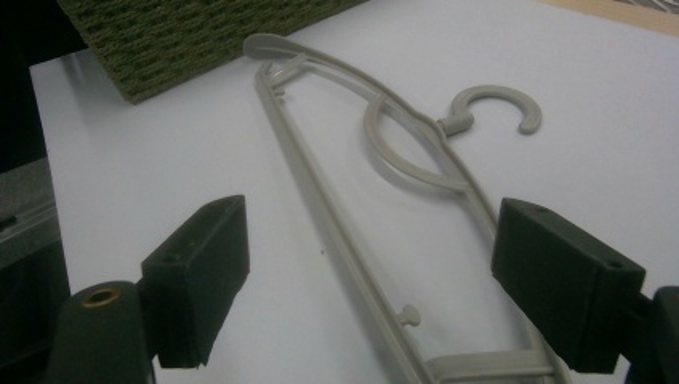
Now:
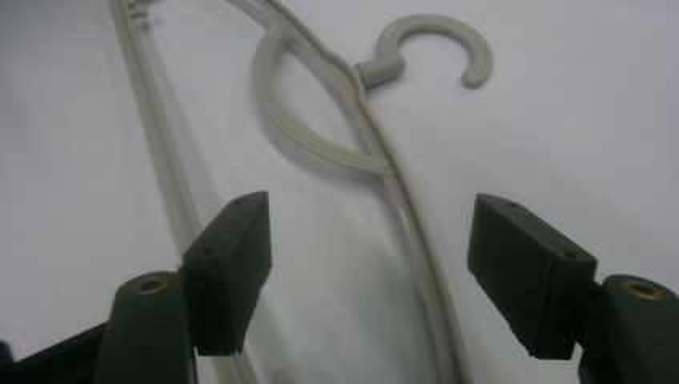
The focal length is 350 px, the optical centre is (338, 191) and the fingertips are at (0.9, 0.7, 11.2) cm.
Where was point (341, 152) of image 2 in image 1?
[433, 176]
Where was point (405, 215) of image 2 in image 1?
[486, 219]
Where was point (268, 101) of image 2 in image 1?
[377, 144]
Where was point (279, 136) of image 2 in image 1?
[384, 167]
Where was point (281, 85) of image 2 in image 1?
[382, 135]
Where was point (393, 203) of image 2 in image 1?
[475, 211]
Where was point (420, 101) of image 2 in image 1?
[487, 144]
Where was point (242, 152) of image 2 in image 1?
[358, 179]
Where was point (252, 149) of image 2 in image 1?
[365, 177]
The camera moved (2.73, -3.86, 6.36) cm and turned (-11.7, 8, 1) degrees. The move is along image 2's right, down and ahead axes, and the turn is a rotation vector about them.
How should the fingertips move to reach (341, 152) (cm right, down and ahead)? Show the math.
In image 1: (433, 176)
Lens distortion: small
Corrected for the turn = (433, 176) rotated by (11.7, -8, -1) degrees = (383, 103)
Shift in y = 103 - 152 = -49 px
Pixels from centre = 103 - 191 = -88 px
Depth = (focal length * move down - pixels from centre * move ahead) / shift = (350 * (-3.86) - (-88) * 6.36) / (-49) = (-1351 - (-559.68)) / (-49) = -791.32 / (-49) = 16.1 cm
Right of the camera = (x - centre x) * depth / focal length = (341 - 338) * 16.1 / 350 = 0.1 cm
Down from the camera = (y - centre y) * depth / focal length = (152 - 191) * 16.1 / 350 = -1.8 cm
From the fingertips = (right, down, depth) - fingertips = (0.1, -1.8, 16.1) - (0.9, 0.7, 11.2) = (-0.8, -2.5, 4.9) cm
Between the fingers? no
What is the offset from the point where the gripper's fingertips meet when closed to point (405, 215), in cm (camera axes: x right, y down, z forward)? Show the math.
In image 1: (486, 219)
Lens distortion: small
Corrected for the turn = (486, 219) rotated by (11.7, -8, -1) degrees = (432, 145)
Shift in y = 145 - 215 = -70 px
Pixels from centre = 145 - 191 = -46 px
Depth = (focal length * move down - pixels from centre * move ahead) / shift = (350 * (-3.86) - (-46) * 6.36) / (-70) = (-1351 - (-292.56)) / (-70) = -1058.44 / (-70) = 15.1 cm
Right of the camera = (x - centre x) * depth / focal length = (405 - 338) * 15.1 / 350 = 2.9 cm
Down from the camera = (y - centre y) * depth / focal length = (215 - 191) * 15.1 / 350 = 1.0 cm
From the fingertips = (right, down, depth) - fingertips = (2.9, 1.0, 15.1) - (0.9, 0.7, 11.2) = (2.0, 0.3, 3.9) cm
Between the fingers? no
